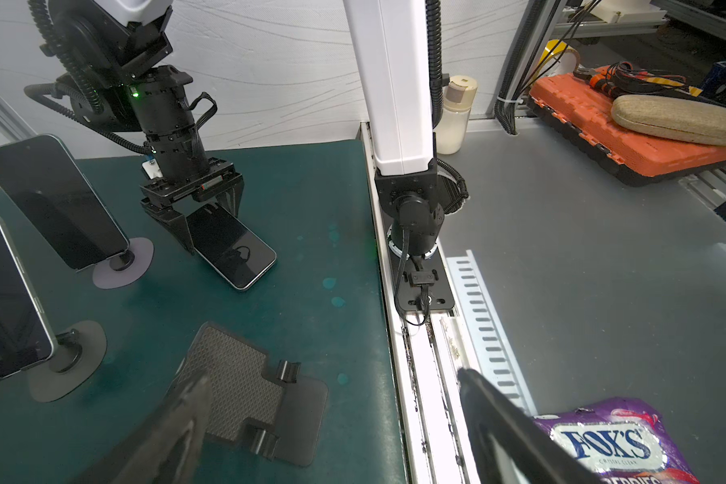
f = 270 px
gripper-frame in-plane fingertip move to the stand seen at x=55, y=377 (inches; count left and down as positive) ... [12.8, 7.6]
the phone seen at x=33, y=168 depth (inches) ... 11.5
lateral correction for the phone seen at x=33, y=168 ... left
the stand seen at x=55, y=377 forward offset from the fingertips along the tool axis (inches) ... 5.8
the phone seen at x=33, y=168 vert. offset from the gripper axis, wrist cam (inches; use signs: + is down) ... -0.6
